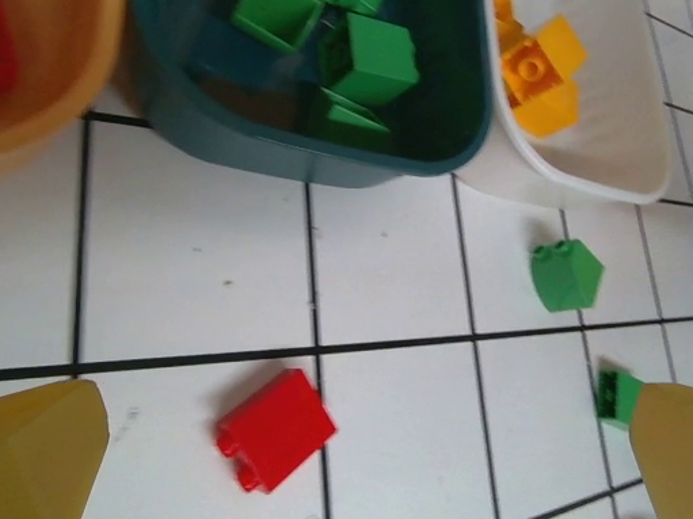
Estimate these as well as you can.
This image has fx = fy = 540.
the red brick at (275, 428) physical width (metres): 0.042
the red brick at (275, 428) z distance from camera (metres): 0.212
